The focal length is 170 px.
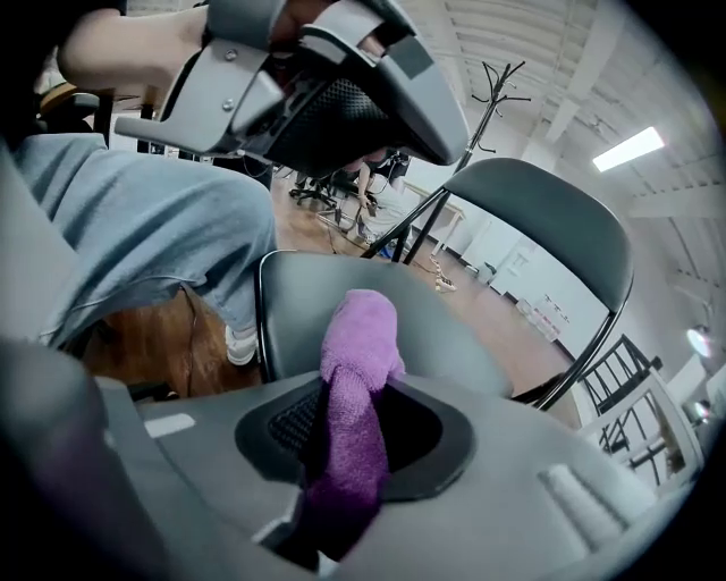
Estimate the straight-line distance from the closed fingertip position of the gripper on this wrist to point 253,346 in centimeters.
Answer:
44.6

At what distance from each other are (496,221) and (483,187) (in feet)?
9.359

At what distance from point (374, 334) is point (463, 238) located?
11.015 feet

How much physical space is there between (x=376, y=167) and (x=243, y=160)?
3.477ft

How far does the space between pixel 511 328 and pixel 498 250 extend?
147.5cm

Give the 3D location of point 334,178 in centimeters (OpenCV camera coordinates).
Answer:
(-26.1, -105.4, 150.8)

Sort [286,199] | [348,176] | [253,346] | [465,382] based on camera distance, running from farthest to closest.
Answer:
[286,199] > [348,176] > [253,346] > [465,382]

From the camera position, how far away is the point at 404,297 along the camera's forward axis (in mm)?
305

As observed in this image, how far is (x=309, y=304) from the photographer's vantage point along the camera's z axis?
0.656 ft

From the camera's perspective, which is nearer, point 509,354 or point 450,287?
point 509,354

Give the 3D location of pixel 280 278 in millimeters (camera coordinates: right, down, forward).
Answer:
(-104, -10, 211)

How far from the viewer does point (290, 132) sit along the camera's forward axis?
7.4cm

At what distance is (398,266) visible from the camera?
1.366ft

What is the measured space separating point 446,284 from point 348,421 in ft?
5.623

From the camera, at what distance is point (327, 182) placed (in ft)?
5.822

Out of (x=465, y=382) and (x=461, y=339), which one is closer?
(x=465, y=382)

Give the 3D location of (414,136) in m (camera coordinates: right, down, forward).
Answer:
(0.033, -0.091, 0.082)

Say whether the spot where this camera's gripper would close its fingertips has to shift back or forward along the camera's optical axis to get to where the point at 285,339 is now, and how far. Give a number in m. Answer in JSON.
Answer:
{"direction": "forward", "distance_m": 0.048}

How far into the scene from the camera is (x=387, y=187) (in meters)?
1.378

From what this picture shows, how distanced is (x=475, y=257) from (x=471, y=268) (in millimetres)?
257

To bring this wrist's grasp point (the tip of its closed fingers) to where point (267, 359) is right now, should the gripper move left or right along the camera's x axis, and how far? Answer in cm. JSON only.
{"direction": "left", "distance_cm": 7.7}

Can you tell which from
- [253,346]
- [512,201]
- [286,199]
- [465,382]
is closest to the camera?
[465,382]

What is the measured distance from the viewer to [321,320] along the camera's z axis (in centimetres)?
19.0

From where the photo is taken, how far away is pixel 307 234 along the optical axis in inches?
52.12

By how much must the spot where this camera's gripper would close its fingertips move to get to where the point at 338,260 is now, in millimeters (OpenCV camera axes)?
(-33, -100, 199)

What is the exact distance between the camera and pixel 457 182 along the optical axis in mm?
333

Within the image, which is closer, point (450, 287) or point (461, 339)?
point (461, 339)
